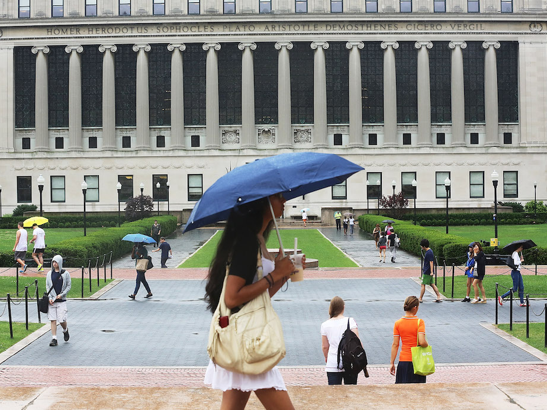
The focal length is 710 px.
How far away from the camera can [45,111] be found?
7182 centimetres

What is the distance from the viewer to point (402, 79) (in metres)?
73.4

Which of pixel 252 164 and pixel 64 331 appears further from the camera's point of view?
pixel 64 331

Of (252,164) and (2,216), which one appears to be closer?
(252,164)

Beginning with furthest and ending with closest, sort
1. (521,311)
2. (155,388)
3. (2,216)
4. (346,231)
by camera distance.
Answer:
1. (2,216)
2. (346,231)
3. (521,311)
4. (155,388)

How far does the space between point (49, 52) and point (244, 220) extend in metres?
72.1

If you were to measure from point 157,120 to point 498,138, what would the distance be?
34.8 meters

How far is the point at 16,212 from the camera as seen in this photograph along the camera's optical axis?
6799 cm

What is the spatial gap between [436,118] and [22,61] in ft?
141

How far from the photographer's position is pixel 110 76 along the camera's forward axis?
236ft

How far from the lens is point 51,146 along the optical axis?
73194mm

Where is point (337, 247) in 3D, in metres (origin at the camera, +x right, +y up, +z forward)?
(3.87, -2.59, 43.33)

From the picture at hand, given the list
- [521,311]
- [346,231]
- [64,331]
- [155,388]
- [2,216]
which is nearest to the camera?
[155,388]

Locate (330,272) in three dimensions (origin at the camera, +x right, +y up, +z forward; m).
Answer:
(2.51, -2.99, 31.64)

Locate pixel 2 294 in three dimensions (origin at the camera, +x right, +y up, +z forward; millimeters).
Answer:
(-9567, -3151, 25007)

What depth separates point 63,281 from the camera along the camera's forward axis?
55.4 feet

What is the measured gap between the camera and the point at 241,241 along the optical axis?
554cm

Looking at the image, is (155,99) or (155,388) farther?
(155,99)

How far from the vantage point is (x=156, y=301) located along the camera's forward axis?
78.8 feet

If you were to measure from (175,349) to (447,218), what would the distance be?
28481 millimetres

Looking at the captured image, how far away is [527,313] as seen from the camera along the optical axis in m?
16.8

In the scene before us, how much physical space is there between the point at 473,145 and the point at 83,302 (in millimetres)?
56704

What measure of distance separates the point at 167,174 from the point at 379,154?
70.8 ft
